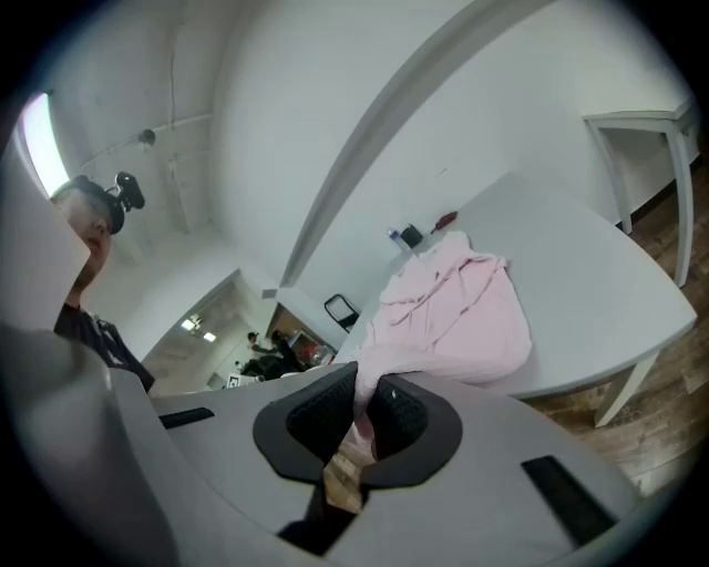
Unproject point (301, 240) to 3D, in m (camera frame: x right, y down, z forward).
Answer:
(-0.577, -0.396, 1.563)

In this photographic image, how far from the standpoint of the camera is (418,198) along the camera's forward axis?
93.5cm

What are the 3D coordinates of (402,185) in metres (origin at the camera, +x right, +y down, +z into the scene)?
(0.255, -0.585, 0.925)

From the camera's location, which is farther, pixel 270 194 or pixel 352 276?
pixel 352 276

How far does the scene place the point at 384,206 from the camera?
3.479ft

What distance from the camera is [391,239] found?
1203 millimetres

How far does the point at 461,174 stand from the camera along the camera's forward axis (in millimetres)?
738

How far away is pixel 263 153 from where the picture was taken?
3.205 feet

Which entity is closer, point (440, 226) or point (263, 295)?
point (440, 226)

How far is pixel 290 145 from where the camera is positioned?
0.87m

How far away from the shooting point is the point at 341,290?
185.6 cm

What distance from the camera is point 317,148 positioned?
0.83m

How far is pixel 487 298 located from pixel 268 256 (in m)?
2.09

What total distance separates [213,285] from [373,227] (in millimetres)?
2115

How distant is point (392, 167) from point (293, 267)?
5.191 feet

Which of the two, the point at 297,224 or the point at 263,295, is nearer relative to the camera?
the point at 297,224

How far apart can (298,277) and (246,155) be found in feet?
4.77
